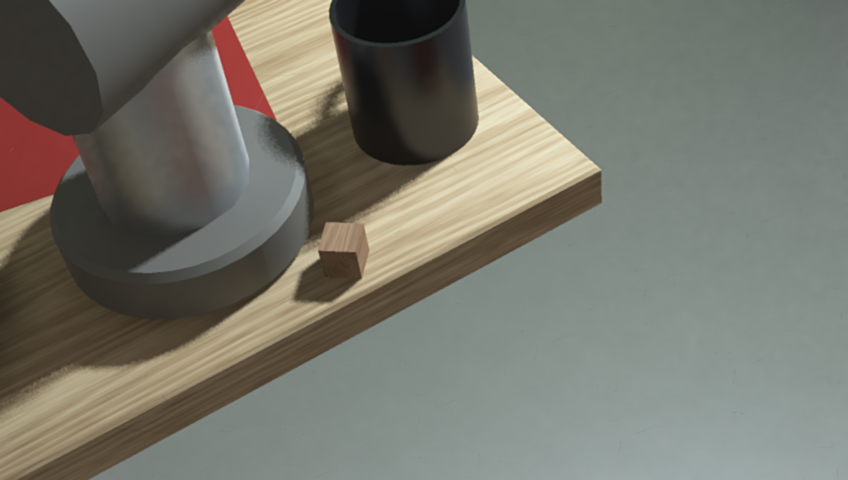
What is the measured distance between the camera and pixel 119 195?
24.81 inches

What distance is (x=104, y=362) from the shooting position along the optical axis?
25.17 inches

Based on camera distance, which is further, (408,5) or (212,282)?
(408,5)

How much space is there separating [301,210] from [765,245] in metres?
1.329

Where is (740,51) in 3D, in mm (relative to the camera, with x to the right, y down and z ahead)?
(545, -325, 2180)

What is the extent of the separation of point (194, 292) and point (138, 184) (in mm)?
61

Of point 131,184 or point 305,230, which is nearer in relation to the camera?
point 131,184

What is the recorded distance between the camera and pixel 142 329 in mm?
652

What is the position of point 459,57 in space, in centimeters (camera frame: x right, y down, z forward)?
(1.9, -9.8, 68.0)

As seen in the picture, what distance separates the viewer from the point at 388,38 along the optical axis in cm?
73.6

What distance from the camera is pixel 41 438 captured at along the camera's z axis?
610 millimetres

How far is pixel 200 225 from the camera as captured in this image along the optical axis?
0.647 meters

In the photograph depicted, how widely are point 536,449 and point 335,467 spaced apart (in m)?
0.268

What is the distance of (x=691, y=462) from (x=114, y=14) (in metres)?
1.255

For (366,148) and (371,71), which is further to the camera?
(366,148)

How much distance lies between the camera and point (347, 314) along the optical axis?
65.5cm

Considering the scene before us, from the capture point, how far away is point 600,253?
1894 millimetres
